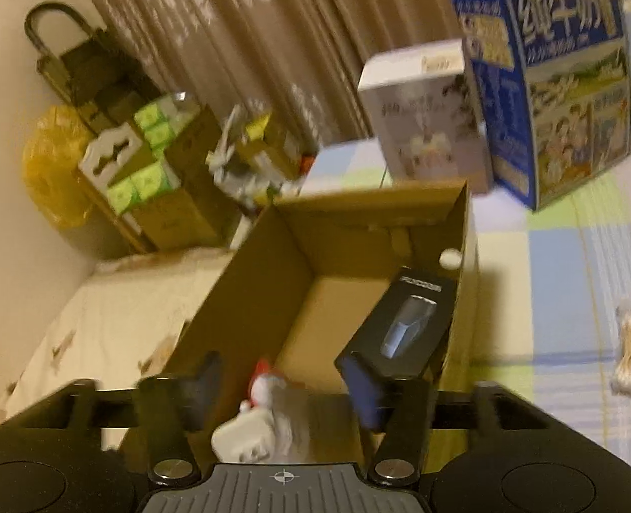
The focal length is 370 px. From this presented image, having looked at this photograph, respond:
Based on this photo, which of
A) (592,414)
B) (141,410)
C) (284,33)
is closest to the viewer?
(141,410)

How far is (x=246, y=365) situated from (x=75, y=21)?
197.1 centimetres

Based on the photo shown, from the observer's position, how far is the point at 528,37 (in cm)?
28.1

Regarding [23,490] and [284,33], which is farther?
[284,33]

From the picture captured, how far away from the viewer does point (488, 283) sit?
37.9 centimetres

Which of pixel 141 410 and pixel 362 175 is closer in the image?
pixel 141 410

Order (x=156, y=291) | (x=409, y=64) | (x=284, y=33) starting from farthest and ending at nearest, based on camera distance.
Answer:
(x=284, y=33), (x=156, y=291), (x=409, y=64)

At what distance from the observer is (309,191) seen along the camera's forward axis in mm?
641

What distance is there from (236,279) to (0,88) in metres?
1.57

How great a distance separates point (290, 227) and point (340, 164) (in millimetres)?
284

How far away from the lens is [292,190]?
3.718ft

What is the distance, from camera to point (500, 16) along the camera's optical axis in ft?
0.90

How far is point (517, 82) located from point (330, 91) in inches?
52.22

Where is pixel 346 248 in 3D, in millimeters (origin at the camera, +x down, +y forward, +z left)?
(-9, 419, -35)

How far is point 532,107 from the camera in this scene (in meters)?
0.33

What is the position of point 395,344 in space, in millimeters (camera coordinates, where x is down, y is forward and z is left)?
(75, 318, -71)

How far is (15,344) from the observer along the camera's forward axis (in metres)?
1.13

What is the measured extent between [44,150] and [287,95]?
1.04 m

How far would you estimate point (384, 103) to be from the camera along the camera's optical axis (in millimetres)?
425

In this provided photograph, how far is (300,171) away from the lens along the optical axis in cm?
118.1

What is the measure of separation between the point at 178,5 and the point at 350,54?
791 mm

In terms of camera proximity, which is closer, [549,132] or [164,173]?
[549,132]

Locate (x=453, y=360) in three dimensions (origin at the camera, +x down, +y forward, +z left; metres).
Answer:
(0.059, 0.200, -0.080)
